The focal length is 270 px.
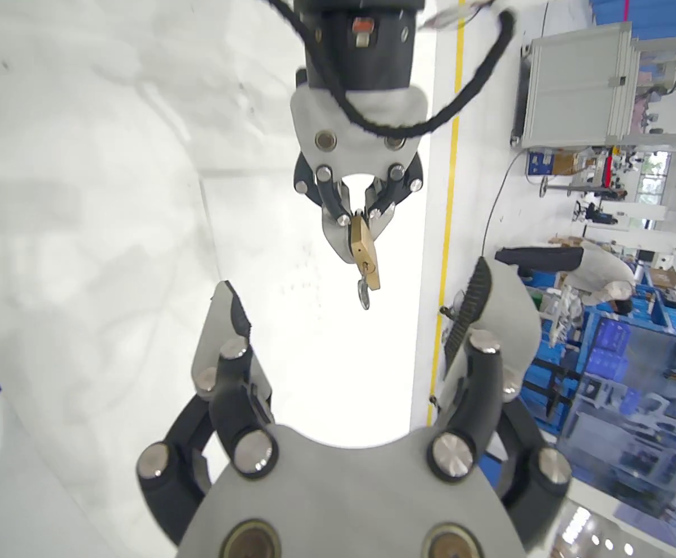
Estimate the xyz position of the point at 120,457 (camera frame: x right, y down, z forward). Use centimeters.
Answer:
(-23.5, 19.3, 27.9)

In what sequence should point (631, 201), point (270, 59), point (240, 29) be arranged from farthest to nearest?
point (631, 201) > point (270, 59) > point (240, 29)

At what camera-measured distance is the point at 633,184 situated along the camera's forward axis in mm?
4831

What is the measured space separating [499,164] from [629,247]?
5143mm

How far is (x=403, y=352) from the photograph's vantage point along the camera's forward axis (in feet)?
1.995

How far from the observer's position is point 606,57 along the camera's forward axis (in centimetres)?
195.1

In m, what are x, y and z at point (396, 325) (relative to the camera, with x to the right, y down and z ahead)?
(0.126, 0.094, 0.558)

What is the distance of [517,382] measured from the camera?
0.248ft

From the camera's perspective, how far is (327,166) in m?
0.154

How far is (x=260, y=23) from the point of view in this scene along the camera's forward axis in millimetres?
255

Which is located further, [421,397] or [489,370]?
[421,397]

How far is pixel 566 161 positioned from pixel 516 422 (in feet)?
13.810

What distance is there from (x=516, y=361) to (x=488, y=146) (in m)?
2.849

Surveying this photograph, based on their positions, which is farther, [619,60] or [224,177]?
[619,60]

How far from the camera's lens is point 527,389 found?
226.0cm

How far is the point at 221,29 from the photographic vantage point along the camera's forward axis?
23.5 cm

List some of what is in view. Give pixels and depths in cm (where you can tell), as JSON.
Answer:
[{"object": "key", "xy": [364, 295]}, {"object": "brass padlock", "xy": [366, 257], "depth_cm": 17.9}]

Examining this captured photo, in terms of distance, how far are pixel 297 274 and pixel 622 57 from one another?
3443 millimetres
